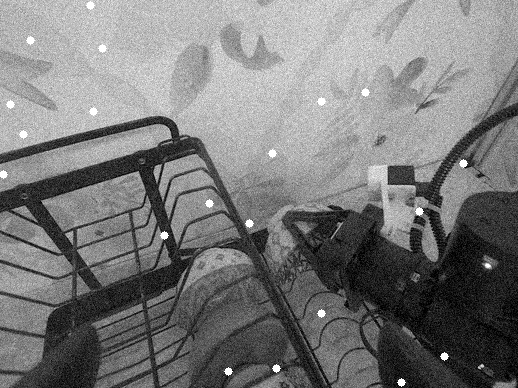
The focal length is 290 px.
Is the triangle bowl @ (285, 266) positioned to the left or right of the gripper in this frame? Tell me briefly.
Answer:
I'm going with right.
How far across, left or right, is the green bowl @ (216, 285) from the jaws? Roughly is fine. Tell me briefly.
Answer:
I'd say 22 mm to the left.
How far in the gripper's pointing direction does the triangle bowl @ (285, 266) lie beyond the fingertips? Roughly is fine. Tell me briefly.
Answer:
The triangle bowl @ (285, 266): 202 mm.
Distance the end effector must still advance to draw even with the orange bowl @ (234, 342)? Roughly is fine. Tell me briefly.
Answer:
It's 119 mm.
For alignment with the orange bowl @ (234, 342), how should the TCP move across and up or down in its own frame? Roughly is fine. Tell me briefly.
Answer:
Correction is 1 mm to the left and 172 mm down.
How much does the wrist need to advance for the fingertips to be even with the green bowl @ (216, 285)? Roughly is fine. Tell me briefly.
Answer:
165 mm or so.
